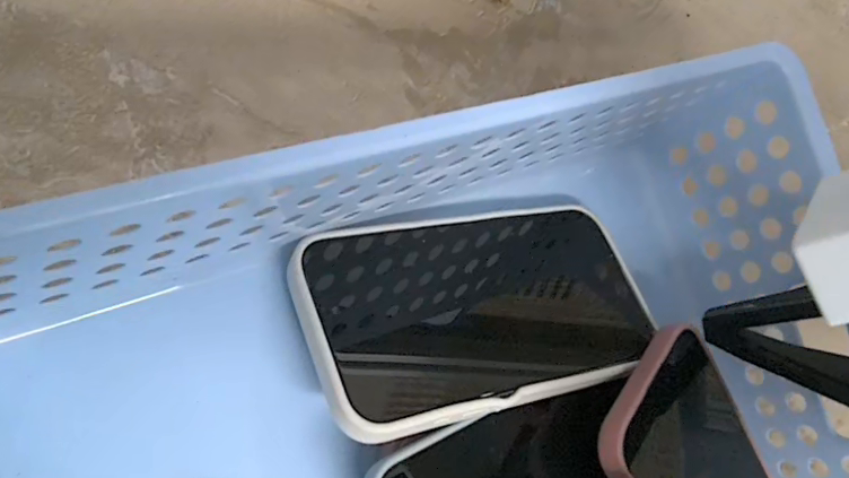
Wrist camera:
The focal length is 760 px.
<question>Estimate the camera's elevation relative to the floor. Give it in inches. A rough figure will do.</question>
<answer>10 inches</answer>
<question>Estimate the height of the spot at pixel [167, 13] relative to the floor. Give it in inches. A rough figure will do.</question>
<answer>0 inches</answer>
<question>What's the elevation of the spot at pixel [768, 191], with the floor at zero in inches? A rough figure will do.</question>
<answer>2 inches</answer>
